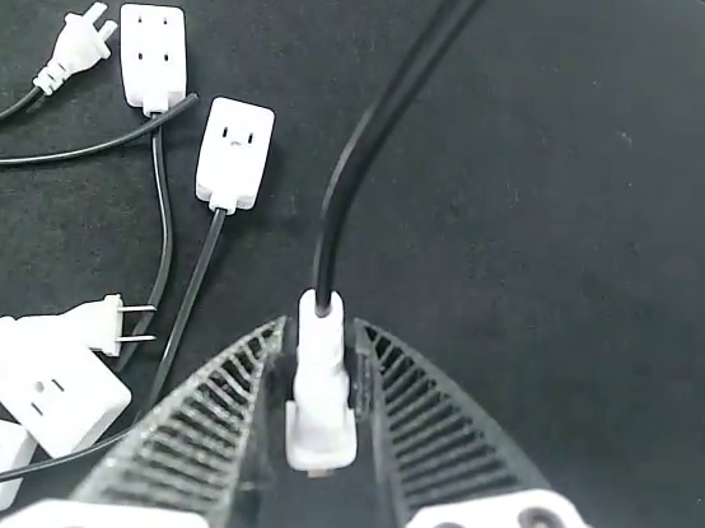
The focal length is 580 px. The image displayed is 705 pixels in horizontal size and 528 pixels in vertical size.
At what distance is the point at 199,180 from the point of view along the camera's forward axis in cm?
26.4

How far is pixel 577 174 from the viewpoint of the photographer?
325 mm

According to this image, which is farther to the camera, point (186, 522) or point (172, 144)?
point (172, 144)

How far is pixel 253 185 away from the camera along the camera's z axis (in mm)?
265

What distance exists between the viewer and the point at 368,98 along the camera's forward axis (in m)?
0.316

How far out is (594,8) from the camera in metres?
0.379

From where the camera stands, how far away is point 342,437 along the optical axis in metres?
0.130

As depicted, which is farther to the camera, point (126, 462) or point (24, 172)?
point (24, 172)

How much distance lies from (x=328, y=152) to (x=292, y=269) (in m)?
0.068

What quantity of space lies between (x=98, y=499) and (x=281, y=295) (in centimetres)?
18.3

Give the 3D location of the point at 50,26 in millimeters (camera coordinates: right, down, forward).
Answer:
(-153, -121, 293)

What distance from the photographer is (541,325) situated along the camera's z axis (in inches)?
11.27

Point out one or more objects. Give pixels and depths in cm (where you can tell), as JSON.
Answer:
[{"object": "white two-prong plug", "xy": [320, 406], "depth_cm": 12.7}, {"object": "black cord", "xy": [393, 107]}, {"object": "bare-pronged plug", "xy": [60, 328], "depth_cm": 22.8}]

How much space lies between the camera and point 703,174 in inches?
13.51

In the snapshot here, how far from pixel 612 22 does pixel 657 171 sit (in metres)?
0.112

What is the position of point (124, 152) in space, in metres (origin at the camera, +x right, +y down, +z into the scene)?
(-0.108, -0.053, 0.276)

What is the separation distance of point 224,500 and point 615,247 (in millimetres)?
282

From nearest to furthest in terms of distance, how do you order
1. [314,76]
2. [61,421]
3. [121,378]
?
[61,421], [121,378], [314,76]
